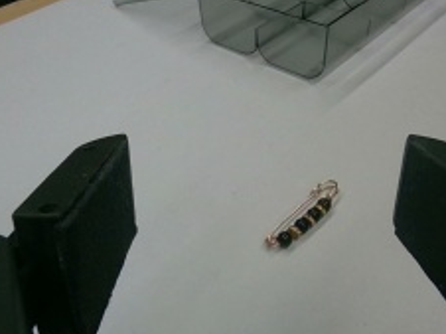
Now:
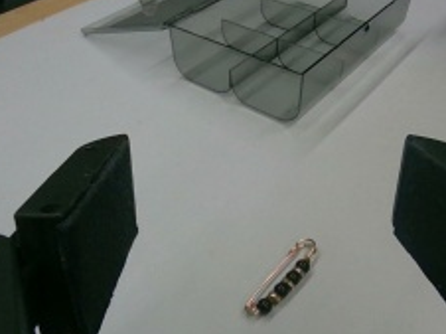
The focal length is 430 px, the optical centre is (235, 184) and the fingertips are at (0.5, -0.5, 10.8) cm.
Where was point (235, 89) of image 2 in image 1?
[261, 50]
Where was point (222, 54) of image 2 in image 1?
[250, 20]
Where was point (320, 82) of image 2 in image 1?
[346, 42]
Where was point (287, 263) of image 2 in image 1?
[309, 202]
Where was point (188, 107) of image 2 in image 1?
[212, 69]
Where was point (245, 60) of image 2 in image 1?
[272, 20]
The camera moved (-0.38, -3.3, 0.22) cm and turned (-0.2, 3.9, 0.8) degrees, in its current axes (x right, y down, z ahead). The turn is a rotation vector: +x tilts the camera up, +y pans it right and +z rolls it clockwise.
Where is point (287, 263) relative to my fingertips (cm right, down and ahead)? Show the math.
Same point in image 1: (309, 202)
Lens distortion: small
Without the rotation = (309, 202) rotated by (0.2, -3.9, -0.8) degrees = (279, 200)
Parallax in y = 200 - 263 = -63 px
Pixels from centre = 200 - 184 = 16 px
Depth = (focal length · move down - pixels from centre · move ahead) / parallax = (430 · (-3.3) - 16 · 0.22) / (-63) = (-1419 - 3.52) / (-63) = -1422.52 / (-63) = 22.6 cm
Right of the camera = (x - centre x) · depth / focal length = (287 - 235) · 22.6 / 430 = 2.7 cm
Down from the camera = (y - centre y) · depth / focal length = (263 - 184) · 22.6 / 430 = 4.2 cm
From the fingertips = (right, down, depth) - fingertips = (2.7, 4.2, 22.6) - (0.5, -0.5, 10.8) = (2.2, 4.7, 11.8) cm
Between the fingers? no
